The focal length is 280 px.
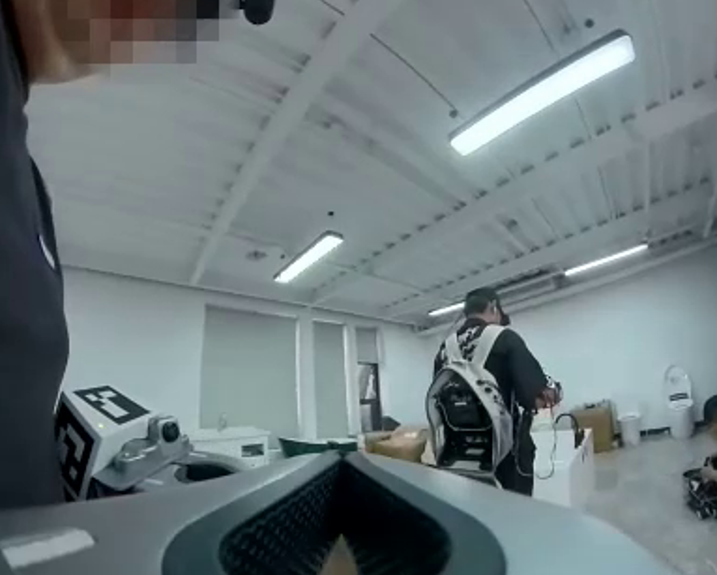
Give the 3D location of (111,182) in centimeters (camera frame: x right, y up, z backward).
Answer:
(-205.0, 93.3, -185.1)

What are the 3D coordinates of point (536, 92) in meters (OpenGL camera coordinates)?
(0.937, 1.045, -1.224)

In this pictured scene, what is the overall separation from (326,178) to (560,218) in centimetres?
274.7

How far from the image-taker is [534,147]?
79.45 inches

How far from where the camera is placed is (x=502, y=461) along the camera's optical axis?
937 mm

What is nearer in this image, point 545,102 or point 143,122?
point 545,102

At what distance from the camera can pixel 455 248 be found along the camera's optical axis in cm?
358.0

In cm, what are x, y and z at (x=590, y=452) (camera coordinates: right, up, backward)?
(240.2, -161.5, -214.2)

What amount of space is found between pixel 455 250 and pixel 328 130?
2397mm

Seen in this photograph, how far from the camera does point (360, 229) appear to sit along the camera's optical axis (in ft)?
10.056

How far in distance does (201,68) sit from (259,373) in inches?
150.10

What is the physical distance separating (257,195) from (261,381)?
9.241ft

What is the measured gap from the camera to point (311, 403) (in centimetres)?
439.8

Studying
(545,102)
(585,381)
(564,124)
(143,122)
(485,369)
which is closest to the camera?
(485,369)

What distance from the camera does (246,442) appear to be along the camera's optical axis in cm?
296.6

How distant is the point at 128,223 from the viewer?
93.54 inches

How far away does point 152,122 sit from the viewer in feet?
4.929

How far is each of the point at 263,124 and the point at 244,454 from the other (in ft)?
11.129

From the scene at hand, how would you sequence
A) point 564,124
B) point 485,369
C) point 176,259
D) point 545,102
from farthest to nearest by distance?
1. point 176,259
2. point 564,124
3. point 545,102
4. point 485,369

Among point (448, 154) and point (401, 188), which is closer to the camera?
point (448, 154)

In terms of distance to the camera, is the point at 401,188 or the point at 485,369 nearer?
the point at 485,369

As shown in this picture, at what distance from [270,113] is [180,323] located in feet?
9.859

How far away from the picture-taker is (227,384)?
362.4cm
